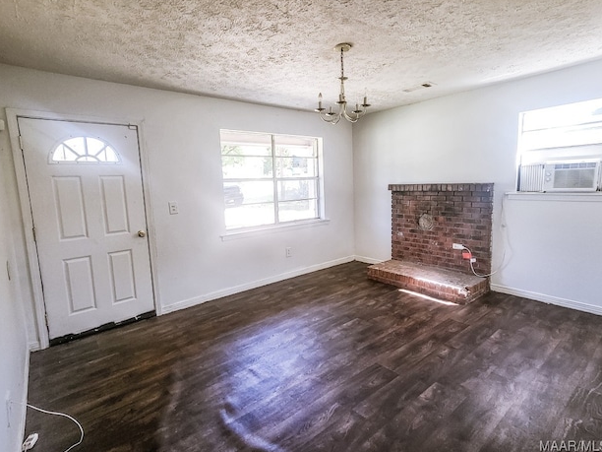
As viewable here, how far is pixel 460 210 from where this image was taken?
3.87 metres

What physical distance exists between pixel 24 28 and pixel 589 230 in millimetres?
4912

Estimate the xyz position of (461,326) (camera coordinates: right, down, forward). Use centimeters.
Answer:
(152, 95, 288)

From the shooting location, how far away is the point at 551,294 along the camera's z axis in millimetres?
3325

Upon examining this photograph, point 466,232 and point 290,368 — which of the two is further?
point 466,232

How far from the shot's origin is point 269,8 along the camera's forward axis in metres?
1.79

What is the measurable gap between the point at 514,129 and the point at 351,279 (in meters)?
2.66

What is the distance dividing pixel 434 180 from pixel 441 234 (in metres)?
0.75

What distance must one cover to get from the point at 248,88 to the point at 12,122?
2.10m

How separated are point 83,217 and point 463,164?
433cm

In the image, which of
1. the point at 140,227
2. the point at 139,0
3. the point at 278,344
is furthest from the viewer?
the point at 140,227

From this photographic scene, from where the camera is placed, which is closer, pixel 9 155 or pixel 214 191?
pixel 9 155

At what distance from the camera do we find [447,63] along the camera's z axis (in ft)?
9.12

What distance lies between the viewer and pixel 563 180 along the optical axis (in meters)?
3.16

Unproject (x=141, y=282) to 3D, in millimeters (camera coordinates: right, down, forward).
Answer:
(-1715, 601, 3195)

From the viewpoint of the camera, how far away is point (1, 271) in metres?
1.80

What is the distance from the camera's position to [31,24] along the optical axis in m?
1.83

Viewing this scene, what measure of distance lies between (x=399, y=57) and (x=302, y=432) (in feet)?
9.52

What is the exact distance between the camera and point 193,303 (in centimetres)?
356

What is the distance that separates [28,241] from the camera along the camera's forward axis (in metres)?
2.56

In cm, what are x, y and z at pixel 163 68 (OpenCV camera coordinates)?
(-121, -139, 261)

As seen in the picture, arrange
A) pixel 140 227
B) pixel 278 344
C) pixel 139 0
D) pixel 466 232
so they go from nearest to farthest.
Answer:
pixel 139 0, pixel 278 344, pixel 140 227, pixel 466 232

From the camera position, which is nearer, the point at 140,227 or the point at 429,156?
the point at 140,227
